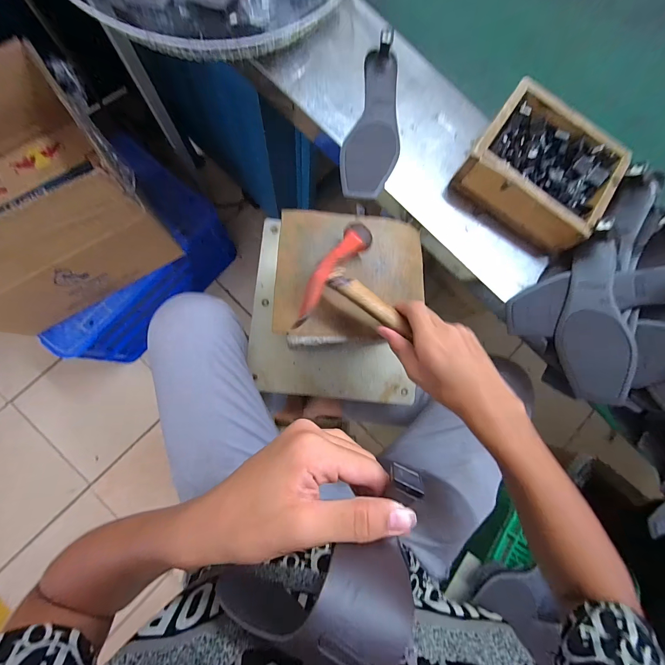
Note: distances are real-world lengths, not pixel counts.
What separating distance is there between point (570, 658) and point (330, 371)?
37.5 centimetres

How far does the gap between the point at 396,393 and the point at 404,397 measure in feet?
0.049

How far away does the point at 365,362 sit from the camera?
518 mm

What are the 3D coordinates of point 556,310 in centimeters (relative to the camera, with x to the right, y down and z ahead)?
(29.2, -2.9, 40.4)

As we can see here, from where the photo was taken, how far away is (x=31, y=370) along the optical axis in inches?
44.91

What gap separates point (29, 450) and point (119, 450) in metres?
0.275

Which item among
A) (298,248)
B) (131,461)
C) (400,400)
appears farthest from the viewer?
(131,461)

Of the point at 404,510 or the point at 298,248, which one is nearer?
the point at 404,510

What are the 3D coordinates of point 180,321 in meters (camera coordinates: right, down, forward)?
(-0.208, -0.015, 0.424)

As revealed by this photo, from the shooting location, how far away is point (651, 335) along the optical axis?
0.372 metres

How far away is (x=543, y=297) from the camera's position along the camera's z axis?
40.9 centimetres

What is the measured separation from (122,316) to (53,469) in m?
0.664

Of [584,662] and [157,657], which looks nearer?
[157,657]

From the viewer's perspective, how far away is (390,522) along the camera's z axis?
174 mm

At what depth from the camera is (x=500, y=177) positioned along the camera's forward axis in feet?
1.270

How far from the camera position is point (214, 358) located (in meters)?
0.417

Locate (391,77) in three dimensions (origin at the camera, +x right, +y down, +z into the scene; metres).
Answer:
(0.087, -0.373, 0.453)

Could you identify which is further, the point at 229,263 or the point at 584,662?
the point at 229,263

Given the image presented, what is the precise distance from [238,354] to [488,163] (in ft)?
1.361

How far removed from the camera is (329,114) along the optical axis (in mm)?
442

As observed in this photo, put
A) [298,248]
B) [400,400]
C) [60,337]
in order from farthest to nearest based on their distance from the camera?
[60,337]
[400,400]
[298,248]

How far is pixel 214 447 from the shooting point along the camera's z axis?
40.7cm

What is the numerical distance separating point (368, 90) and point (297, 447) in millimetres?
504
